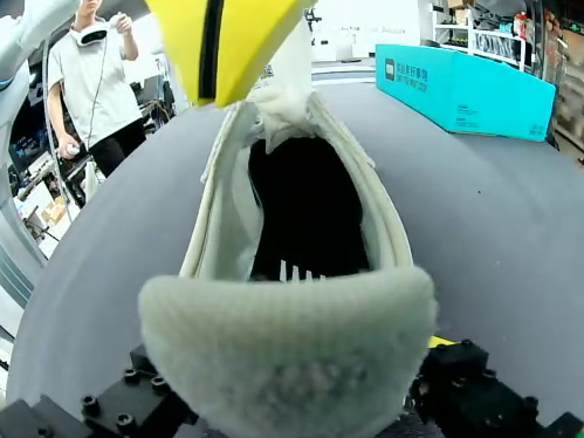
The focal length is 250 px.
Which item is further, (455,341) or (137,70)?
(137,70)

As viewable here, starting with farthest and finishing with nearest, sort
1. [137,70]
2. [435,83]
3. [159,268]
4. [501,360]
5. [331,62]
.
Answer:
[137,70], [331,62], [435,83], [159,268], [501,360]

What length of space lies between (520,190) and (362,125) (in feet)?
0.827

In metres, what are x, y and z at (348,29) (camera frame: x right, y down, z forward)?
(0.742, -2.816, 2.766)

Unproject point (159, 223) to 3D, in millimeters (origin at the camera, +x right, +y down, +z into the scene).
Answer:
(-145, 2, 242)

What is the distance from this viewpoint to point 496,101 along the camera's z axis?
10.65 inches

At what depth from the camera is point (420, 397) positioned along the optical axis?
2.39 inches

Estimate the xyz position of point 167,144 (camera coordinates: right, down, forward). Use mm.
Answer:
(-271, -166, 472)

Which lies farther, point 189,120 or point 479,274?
point 189,120

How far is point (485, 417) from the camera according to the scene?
3.2 centimetres

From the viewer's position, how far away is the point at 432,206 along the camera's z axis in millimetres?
196

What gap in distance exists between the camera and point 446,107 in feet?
1.013

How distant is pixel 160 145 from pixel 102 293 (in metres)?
0.406

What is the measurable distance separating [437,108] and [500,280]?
0.331 m

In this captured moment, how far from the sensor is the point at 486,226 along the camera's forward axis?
166mm

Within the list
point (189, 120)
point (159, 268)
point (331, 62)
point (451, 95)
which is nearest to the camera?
point (159, 268)

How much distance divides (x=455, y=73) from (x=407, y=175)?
0.695 feet

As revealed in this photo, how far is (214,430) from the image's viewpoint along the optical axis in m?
0.090

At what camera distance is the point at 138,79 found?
5.229 feet

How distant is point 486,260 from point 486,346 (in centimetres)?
7.1

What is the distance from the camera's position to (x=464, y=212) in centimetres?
18.3

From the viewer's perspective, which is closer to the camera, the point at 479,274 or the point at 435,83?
the point at 479,274

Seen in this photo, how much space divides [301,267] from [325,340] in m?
0.097
